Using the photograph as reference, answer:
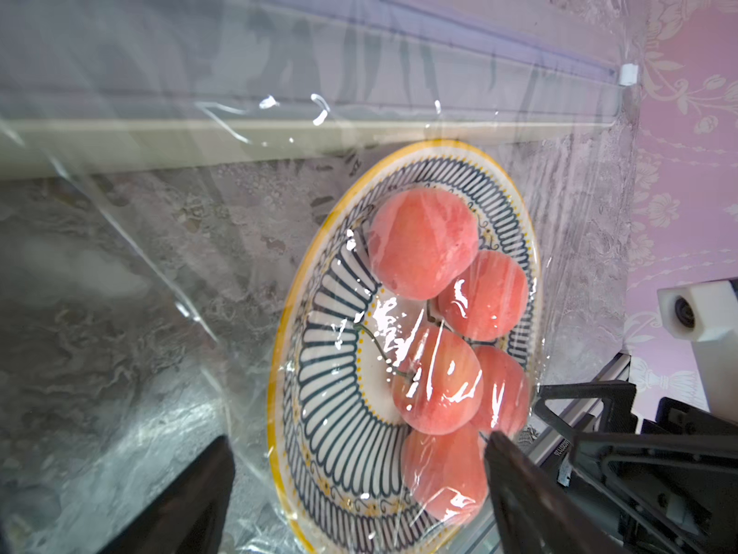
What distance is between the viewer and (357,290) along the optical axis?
157 mm

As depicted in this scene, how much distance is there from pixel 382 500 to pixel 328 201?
148mm

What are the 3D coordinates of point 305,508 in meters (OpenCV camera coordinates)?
(-0.025, 0.085, 0.123)

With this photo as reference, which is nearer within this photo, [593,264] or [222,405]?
[222,405]

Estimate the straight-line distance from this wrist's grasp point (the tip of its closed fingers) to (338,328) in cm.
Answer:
6.2

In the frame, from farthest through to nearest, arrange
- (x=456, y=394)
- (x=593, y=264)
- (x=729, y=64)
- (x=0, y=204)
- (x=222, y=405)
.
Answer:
(x=729, y=64)
(x=593, y=264)
(x=456, y=394)
(x=222, y=405)
(x=0, y=204)

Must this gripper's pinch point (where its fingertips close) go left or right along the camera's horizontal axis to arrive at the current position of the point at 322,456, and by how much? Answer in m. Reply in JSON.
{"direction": "left", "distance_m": 0.020}

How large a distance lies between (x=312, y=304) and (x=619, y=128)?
49.3 centimetres

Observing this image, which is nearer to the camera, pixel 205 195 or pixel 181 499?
pixel 181 499

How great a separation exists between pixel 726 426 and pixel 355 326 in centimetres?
21.7

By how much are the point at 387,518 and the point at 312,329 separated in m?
0.105

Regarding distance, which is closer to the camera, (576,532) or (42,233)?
(576,532)

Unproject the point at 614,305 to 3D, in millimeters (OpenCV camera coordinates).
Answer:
(376, 41, 487)

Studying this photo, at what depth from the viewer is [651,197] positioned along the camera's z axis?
1.752 ft

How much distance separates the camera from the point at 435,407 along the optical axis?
15.5 centimetres

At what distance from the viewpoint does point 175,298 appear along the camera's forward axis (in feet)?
0.376

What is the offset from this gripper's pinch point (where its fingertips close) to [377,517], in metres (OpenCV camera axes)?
(0.006, 0.066, 0.064)

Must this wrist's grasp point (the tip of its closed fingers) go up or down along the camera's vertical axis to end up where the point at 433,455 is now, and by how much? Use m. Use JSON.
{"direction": "down", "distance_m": 0.034}

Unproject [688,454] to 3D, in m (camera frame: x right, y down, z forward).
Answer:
(0.149, 0.077, 0.150)

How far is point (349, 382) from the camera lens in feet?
0.523

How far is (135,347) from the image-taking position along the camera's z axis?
10.8cm

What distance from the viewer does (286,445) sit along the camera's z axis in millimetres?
114

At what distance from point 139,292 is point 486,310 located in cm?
16.0

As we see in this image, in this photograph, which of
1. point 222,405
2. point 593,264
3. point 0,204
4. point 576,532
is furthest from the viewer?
point 593,264

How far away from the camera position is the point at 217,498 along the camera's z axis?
84 mm

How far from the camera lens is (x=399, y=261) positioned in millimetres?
136

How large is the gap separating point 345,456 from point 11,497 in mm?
118
